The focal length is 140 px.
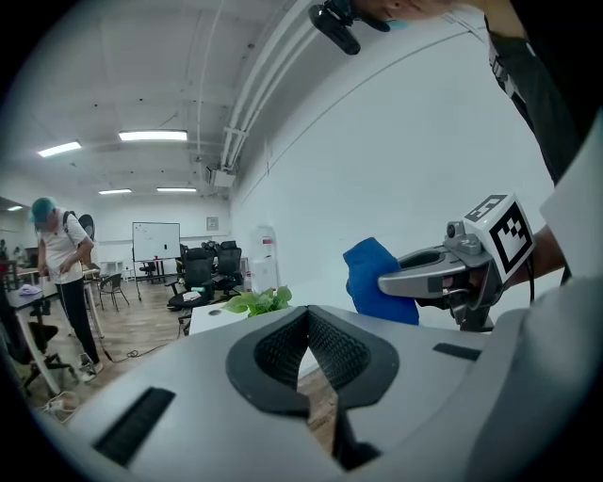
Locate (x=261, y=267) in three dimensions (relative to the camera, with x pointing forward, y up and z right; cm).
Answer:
(174.3, -37.1, -53.5)

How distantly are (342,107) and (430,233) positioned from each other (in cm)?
109.0

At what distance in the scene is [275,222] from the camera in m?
1.861

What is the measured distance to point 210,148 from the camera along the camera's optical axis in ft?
8.899

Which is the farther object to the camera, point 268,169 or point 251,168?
point 251,168

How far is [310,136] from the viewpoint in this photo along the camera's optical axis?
3.926ft

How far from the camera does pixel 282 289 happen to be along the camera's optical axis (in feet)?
1.568

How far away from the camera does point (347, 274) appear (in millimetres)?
955

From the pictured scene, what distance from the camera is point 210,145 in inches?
103.71

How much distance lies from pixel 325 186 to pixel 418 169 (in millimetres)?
675

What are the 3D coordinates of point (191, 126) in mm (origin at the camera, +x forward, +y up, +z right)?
(1961, 2244, -2239)

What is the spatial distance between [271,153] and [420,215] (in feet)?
6.559

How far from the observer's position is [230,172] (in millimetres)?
3193

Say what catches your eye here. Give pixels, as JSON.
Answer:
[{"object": "whiteboard", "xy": [155, 242]}]

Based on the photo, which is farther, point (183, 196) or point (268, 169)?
point (183, 196)

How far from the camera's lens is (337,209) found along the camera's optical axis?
101.2 centimetres

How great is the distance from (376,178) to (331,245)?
565mm

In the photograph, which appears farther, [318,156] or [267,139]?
[267,139]
